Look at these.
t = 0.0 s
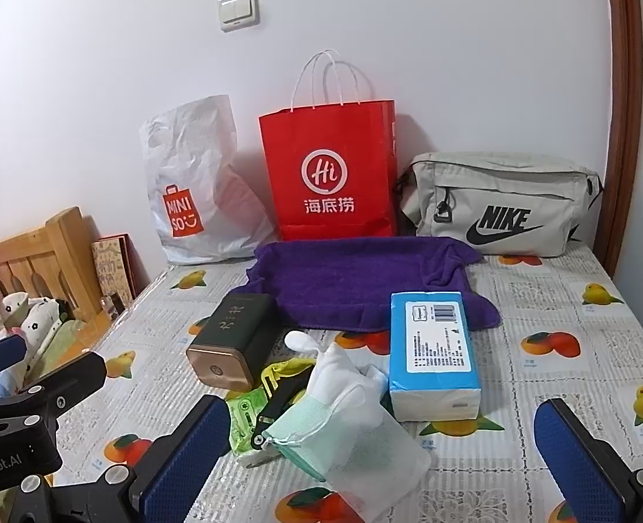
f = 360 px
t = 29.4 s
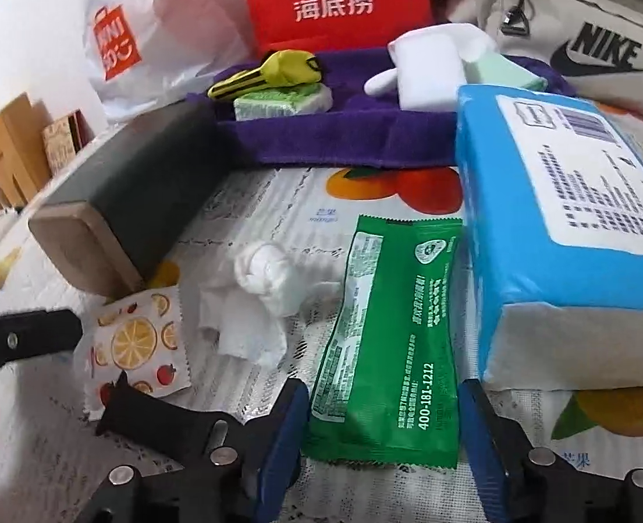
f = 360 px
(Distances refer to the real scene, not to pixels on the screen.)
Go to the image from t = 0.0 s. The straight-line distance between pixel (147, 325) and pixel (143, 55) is sixty-six centimetres.
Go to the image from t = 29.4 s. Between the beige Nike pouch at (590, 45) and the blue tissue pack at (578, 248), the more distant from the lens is the beige Nike pouch.
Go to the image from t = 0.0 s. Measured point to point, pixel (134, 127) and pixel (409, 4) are seventy-one centimetres apart.
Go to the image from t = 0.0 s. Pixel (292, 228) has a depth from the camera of seventy-two centimetres.
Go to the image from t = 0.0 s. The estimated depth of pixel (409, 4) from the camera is fifty-six centimetres.
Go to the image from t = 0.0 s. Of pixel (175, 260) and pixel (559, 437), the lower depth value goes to pixel (559, 437).
